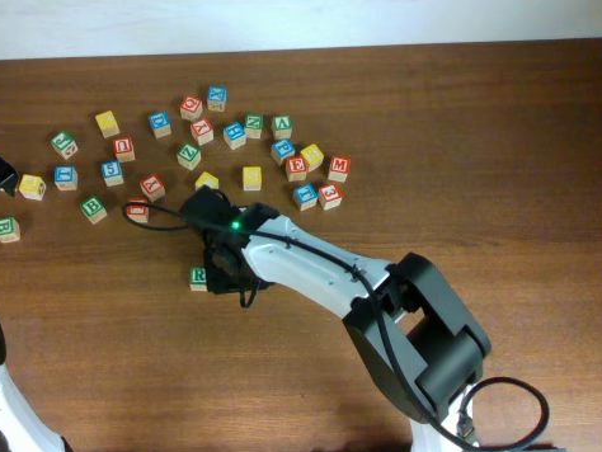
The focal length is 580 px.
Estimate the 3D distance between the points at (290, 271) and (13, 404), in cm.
31.7
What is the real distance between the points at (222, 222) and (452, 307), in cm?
31.1
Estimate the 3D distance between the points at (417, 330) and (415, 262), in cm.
6.9
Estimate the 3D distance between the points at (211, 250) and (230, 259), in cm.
18.1
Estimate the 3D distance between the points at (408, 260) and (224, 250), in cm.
22.9
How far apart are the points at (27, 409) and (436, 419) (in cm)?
42.6
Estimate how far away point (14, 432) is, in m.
0.596
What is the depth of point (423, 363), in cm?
48.8
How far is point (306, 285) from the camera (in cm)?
57.5
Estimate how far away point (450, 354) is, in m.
0.498
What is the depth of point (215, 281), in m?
0.830
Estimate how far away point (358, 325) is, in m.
0.477
